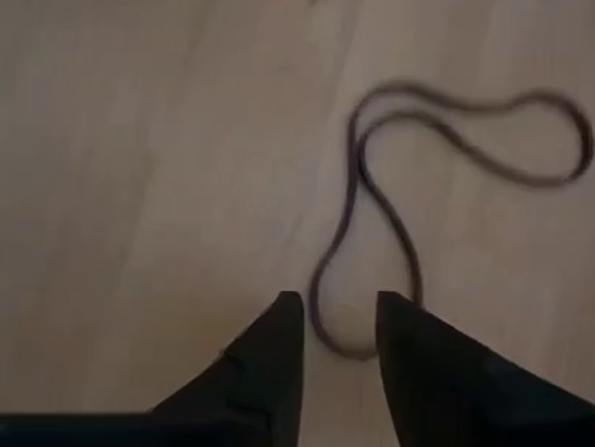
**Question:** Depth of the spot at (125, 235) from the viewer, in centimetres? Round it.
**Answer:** 13 cm.

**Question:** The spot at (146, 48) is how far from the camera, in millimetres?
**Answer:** 136 mm.

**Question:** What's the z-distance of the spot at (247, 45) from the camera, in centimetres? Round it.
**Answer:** 14 cm.

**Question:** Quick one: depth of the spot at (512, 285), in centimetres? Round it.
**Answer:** 15 cm.

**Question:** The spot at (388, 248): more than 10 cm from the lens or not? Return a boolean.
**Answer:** True

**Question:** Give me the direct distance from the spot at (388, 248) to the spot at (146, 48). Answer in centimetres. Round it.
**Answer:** 9 cm.

